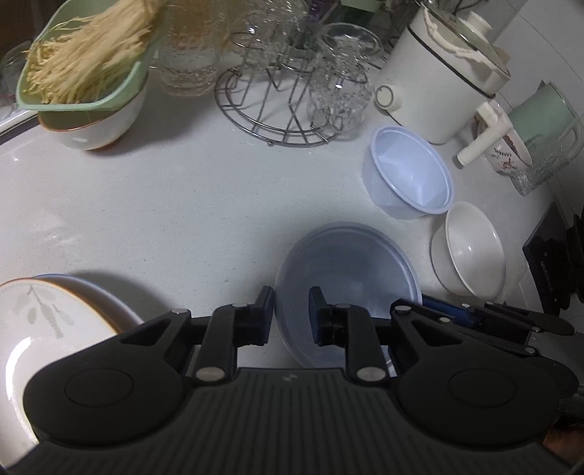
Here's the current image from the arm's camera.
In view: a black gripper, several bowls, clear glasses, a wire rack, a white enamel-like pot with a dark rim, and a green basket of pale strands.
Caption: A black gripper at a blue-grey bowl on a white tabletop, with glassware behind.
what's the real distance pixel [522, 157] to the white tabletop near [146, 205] 68.1 centimetres
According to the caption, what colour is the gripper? Black
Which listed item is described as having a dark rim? Pot
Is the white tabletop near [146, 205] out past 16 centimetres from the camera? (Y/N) Y
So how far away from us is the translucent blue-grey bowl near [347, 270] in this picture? 21.6 centimetres
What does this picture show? A black gripper reaches over a white tabletop towards a blue-grey bowl, with other bowls, glasses on a wire rack and a green basket of pale strands around it.
